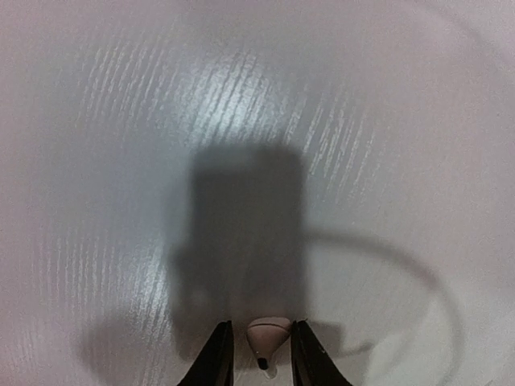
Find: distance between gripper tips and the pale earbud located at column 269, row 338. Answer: ~0.8 cm
